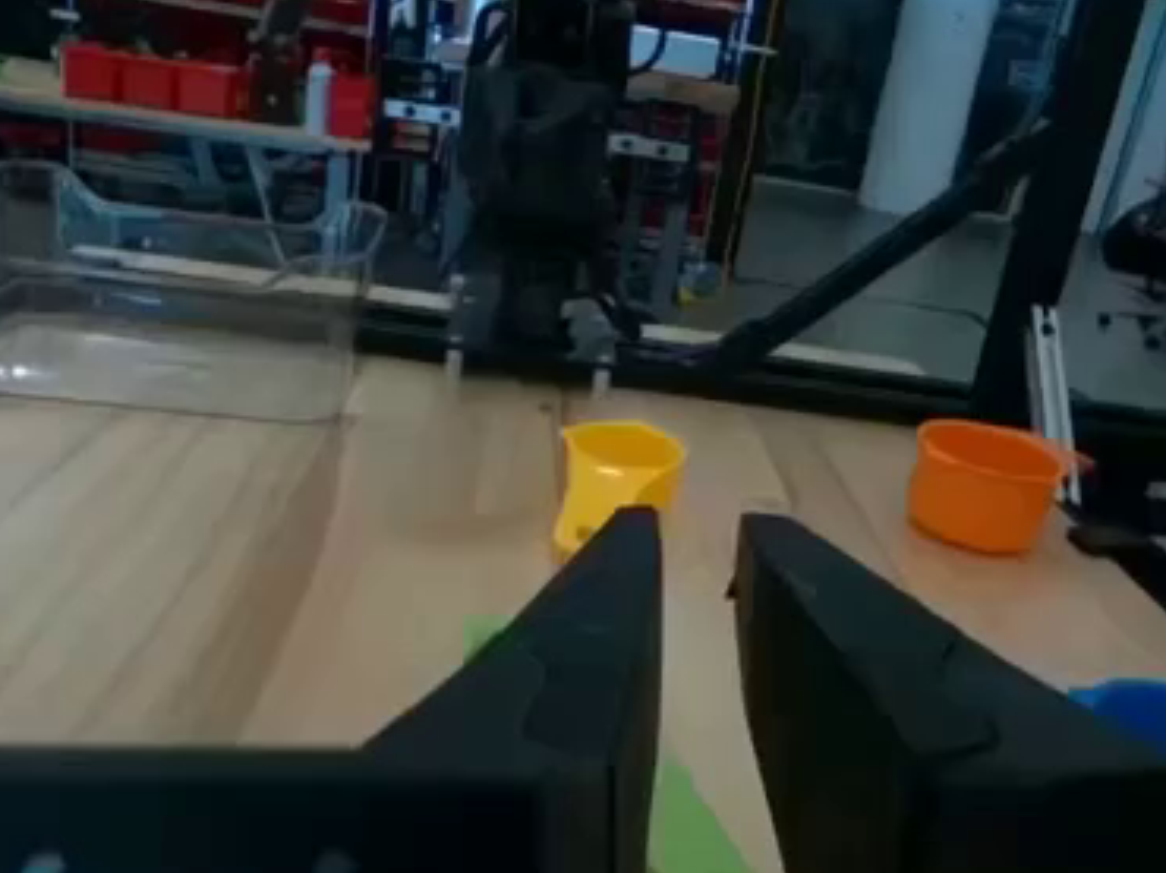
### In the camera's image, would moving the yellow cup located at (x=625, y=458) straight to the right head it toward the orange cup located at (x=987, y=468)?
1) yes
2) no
1) yes

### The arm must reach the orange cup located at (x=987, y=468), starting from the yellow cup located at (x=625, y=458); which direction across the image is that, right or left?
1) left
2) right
2) right

